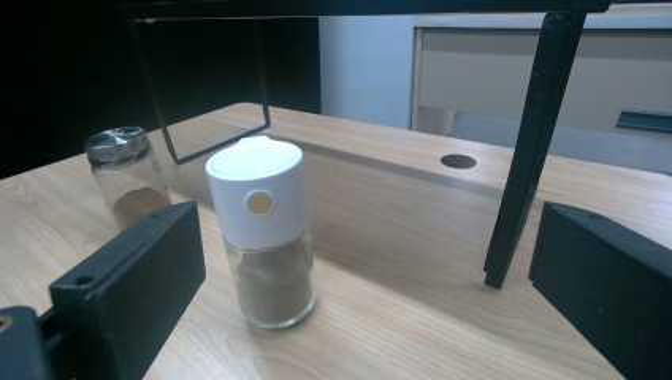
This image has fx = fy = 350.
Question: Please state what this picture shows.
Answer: The picture shows two seasoning-style glass jars containing brownish or greyish powder on a wooden-looking table, viewed from between the dark fingers of a gripper.

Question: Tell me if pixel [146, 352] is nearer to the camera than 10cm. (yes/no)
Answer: yes

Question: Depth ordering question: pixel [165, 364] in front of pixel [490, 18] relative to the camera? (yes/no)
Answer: yes

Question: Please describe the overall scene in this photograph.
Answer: A glass jar with a white lid stands on a light wood-grain table between two dark gripper fingers, with another glass jar with a shiny metallic lid behind it to the left. A black-framed stand rises over the table behind the jars. The background is dark on the left, with pale, furniture-like surfaces on the right.

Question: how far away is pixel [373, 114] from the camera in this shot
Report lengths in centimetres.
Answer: 204.7

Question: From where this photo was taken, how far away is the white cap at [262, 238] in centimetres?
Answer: 27.5

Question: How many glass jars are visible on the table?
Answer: There are two glass jars on the table.

